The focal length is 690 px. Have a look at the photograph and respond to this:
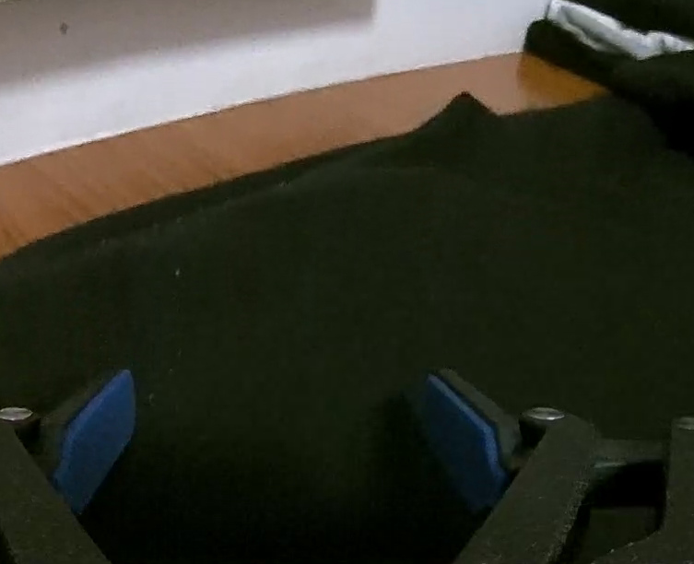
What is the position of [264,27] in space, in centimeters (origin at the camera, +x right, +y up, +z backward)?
(-4.5, 14.3, -36.7)

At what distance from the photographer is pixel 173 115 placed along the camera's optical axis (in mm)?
351

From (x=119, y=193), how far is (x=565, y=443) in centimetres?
23.2

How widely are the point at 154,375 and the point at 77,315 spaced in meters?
0.024

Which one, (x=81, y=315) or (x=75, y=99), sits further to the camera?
(x=75, y=99)

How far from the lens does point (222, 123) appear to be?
358mm

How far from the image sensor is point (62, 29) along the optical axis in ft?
0.907

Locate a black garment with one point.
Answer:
[358, 287]

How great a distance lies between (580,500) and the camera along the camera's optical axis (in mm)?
84

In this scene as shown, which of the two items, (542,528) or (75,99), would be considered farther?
(75,99)

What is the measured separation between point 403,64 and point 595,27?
20.7 cm

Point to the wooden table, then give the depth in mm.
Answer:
(43, 193), 272 mm

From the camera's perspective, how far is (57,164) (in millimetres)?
294

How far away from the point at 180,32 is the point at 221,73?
0.132ft

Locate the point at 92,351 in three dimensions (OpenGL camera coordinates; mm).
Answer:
(-55, -16, -143)

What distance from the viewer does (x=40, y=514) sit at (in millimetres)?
72

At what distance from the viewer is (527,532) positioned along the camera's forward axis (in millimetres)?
74

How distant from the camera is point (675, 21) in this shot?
524 mm

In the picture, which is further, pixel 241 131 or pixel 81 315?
pixel 241 131
